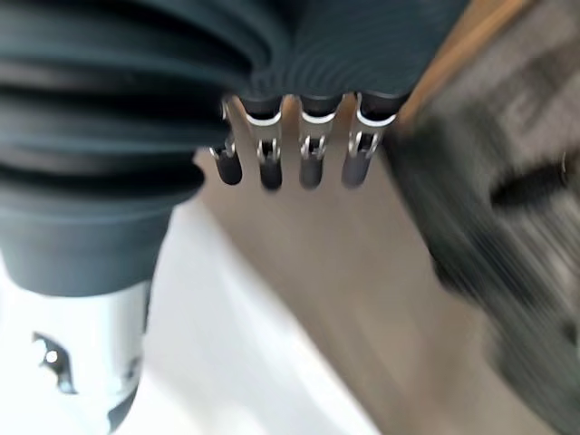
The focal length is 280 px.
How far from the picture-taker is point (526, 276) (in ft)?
1.54

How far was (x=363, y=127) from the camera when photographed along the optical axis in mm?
124

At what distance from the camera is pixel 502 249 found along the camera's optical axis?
1.586 feet

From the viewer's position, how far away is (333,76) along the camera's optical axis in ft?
0.23

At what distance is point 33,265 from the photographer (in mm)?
55

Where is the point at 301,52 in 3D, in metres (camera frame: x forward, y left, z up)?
(0.062, -0.005, 0.039)

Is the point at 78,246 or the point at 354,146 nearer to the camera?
the point at 78,246

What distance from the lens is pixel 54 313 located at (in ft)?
0.20

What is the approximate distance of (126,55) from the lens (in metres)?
0.04

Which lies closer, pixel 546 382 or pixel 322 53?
pixel 322 53

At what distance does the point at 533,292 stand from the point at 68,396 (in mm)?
621

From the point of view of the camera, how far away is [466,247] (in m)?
0.52

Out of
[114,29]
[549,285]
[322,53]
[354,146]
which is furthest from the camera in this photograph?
[549,285]

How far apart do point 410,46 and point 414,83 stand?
0.051ft

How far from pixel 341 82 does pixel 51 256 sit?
75mm

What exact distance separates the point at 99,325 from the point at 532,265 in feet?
1.99

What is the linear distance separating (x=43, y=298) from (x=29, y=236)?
1.4 cm

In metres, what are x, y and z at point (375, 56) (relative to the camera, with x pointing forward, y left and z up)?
(0.066, -0.023, 0.041)

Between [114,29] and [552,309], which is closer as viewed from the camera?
[114,29]

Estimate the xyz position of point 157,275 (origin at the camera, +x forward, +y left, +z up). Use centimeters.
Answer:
(21.9, 9.1, -3.3)

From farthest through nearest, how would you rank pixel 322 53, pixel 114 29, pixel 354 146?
1. pixel 354 146
2. pixel 322 53
3. pixel 114 29

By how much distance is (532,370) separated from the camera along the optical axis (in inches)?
19.12

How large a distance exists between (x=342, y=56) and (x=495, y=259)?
1.859ft
